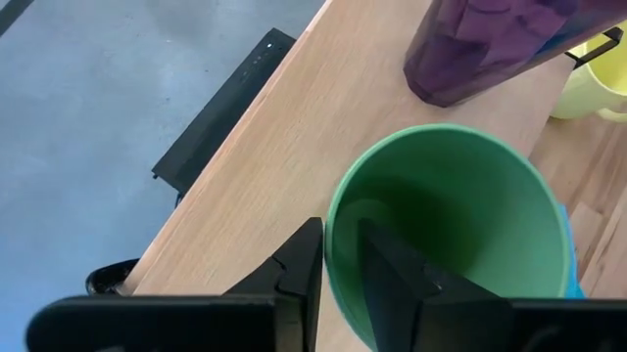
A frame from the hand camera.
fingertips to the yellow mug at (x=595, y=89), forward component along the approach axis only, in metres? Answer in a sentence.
In the gripper's forward direction, the gap from the tips to the yellow mug at (x=595, y=89) measures 0.250 metres.
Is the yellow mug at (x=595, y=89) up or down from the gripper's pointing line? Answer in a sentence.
To aim directly at the yellow mug at (x=595, y=89), the end effector must shift, in its own frame, up.
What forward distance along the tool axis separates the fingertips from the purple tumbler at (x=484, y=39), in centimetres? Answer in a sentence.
Projected onto the approach axis, the distance from the fingertips to the purple tumbler at (x=484, y=39) comes to 8.0 centimetres.
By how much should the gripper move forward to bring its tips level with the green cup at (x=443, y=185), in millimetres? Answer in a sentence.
Along the tool axis, the green cup at (x=443, y=185) sits beyond the tool tip by 34 millimetres.
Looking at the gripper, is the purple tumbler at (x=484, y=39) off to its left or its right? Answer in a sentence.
Relative to my fingers, the purple tumbler at (x=484, y=39) is on my right.
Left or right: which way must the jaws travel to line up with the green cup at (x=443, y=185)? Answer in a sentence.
Relative to the gripper, the green cup at (x=443, y=185) is on the right.
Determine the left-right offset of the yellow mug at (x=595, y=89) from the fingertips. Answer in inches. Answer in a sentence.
Laterally, the yellow mug at (x=595, y=89) lies away from the gripper tips by 11.2 inches right.
